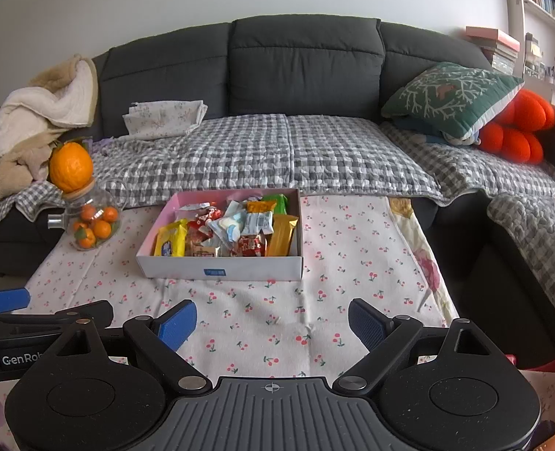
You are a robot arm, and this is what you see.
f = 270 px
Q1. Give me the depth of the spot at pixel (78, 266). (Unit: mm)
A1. 433

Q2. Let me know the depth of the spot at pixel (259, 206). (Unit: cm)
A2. 44.6

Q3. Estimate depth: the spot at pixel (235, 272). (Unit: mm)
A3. 375

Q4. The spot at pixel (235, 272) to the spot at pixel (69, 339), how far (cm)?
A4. 31.5

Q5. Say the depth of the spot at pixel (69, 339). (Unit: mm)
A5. 62

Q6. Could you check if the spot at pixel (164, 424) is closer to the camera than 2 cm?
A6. no

